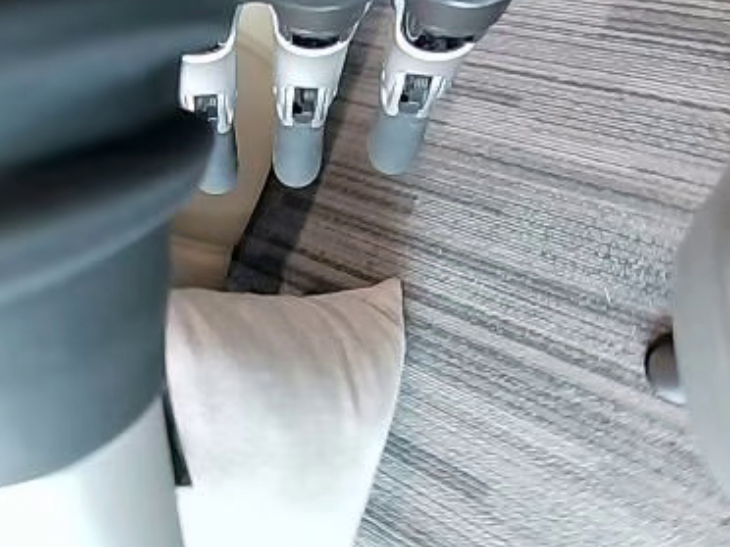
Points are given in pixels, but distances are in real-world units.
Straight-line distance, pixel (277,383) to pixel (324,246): 26.4 cm.
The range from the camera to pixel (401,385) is 65.2 cm.
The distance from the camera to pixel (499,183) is 61.3 cm.
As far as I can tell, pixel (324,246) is 67.5 cm from the camera.
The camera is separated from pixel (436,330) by 63.7 cm.
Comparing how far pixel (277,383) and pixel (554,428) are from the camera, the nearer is pixel (277,383).
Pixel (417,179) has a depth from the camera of 63.9 cm.
